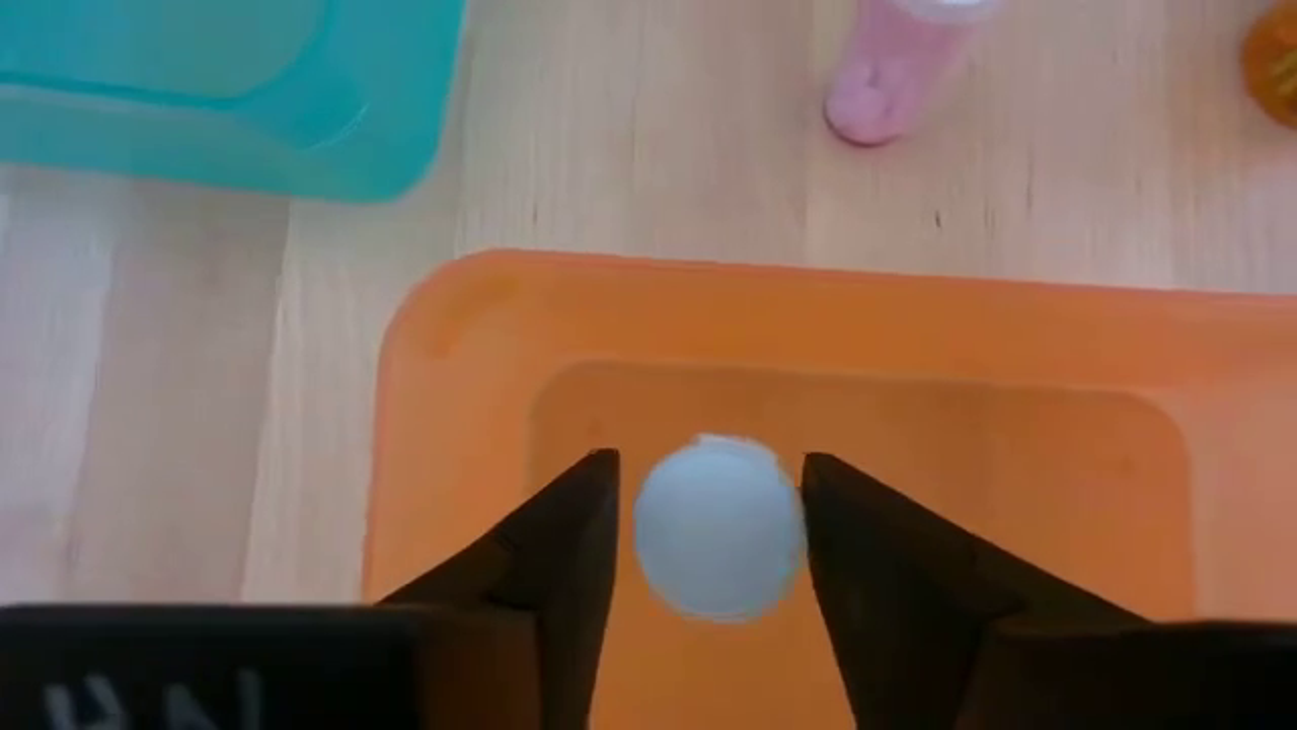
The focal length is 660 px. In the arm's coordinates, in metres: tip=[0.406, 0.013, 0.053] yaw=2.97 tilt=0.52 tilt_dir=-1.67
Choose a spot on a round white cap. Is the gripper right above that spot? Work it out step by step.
Round white cap: pixel (714, 530)
Spot straight below the gripper: (714, 486)
Gap right in the picture ≈ -0.001 m
Gap up in the picture ≈ -0.006 m
Picture right, in the arm's axes = (cos(yaw), sin(yaw)) = (cos(2.97), sin(2.97)) = (-0.985, 0.171)
Picture up, in the arm's axes = (-sin(yaw), cos(yaw)) = (-0.171, -0.985)
Move = gap right × picture right + gap up × picture up = -0.001 × (-0.985, 0.171) + (-0.006) × (-0.171, -0.985) = (0.002, 0.006) m
Target = tip + move = (0.406, 0.013) + (0.002, 0.006) = (0.408, 0.019) m
Distance to move = √(0.002² + 0.006²) = 0.006 m
Lined up (within 0.02 m)? 0.006 < 0.02, so yes
